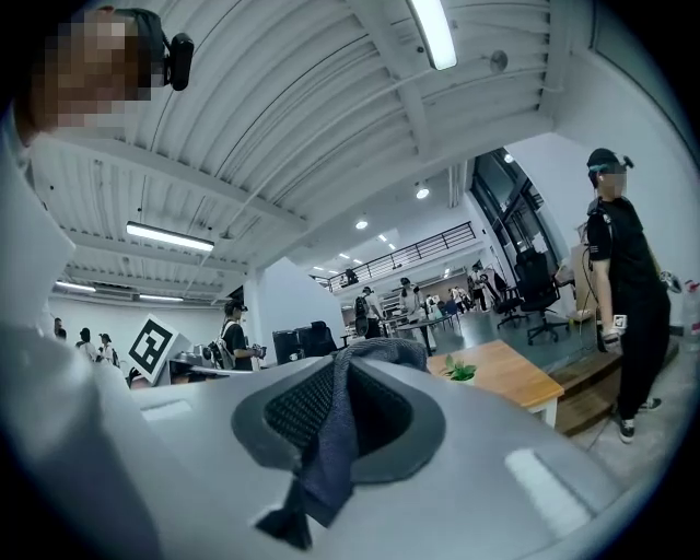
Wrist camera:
The real-world distance between the pot near (x=461, y=374) and pixel (x=243, y=177) is approximately 2.41 meters.
The pot near (x=461, y=374) has a depth from the camera of 0.64 meters.
The estimated depth of pixel (x=226, y=175) from the camera is 1.35 meters.
The camera is separated from pixel (x=415, y=128) by 1.24 meters.
Along the camera's viewing axis, pixel (x=268, y=137) is 1.14 meters out.
The distance from pixel (x=305, y=168) to pixel (x=197, y=211) is 1.50 meters.
Measured from the camera, pixel (x=243, y=177) is 1.46 meters away.
Depth-wise, of pixel (x=305, y=168) and pixel (x=350, y=185), the nearer is pixel (x=305, y=168).
